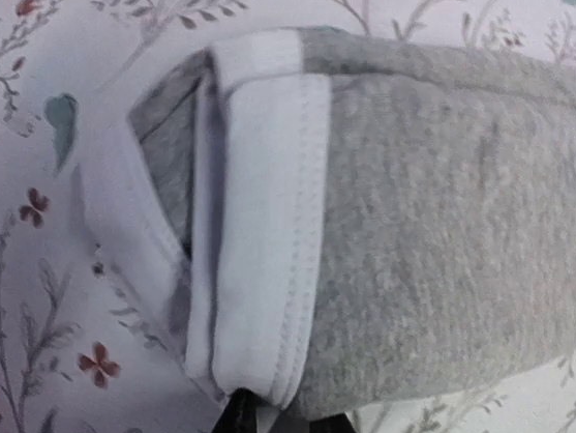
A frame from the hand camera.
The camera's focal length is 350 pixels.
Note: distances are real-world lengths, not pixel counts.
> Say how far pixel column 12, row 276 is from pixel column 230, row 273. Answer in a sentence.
Measured point to point, pixel column 12, row 276 and pixel column 230, row 273 are 0.088 m apart.
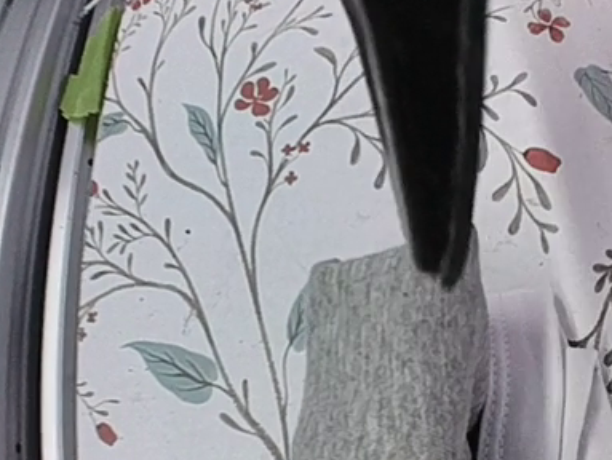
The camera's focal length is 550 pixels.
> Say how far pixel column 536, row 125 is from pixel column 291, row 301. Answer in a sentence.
Measured point to point, pixel column 536, row 125 and pixel column 291, row 301 are 0.090 m apart.
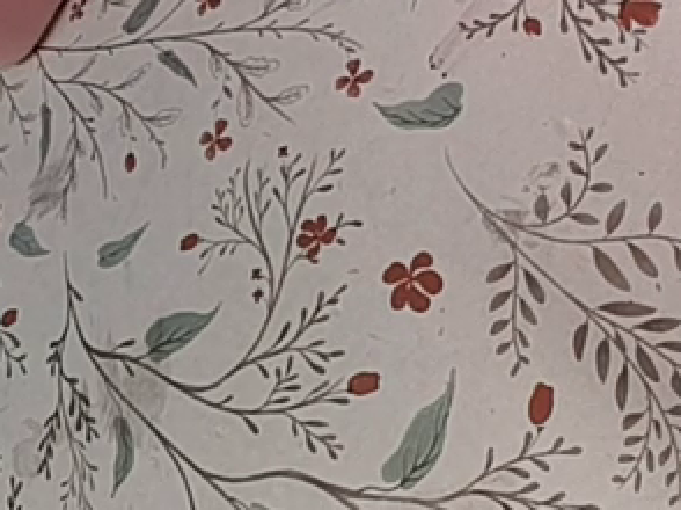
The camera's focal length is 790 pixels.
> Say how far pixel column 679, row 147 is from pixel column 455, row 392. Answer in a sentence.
Measured point to point, pixel column 679, row 147 and pixel column 455, row 392 are 0.081 m apart.
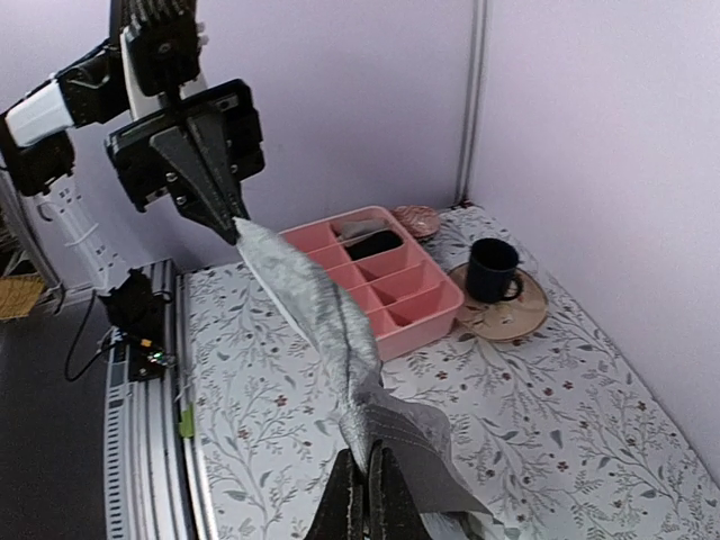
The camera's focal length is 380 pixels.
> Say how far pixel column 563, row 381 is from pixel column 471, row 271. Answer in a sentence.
Measured point to point, pixel column 563, row 381 and pixel column 471, row 271 are 0.245 m apart.
